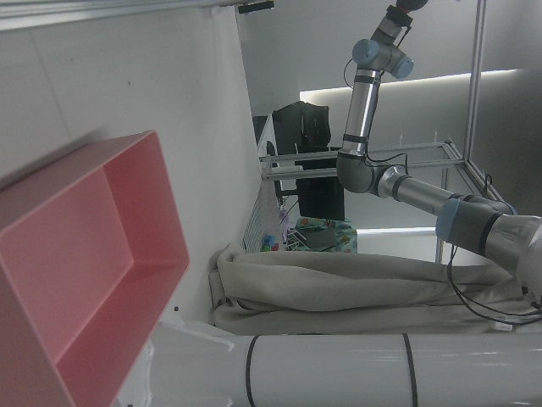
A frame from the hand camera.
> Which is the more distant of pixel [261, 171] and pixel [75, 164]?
Pixel [261, 171]
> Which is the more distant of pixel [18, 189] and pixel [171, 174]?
Pixel [171, 174]
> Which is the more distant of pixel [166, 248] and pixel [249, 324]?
Pixel [249, 324]
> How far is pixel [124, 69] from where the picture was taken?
70.0 centimetres
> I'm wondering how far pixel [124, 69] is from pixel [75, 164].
30.1 centimetres
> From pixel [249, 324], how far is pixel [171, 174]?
45.7 centimetres
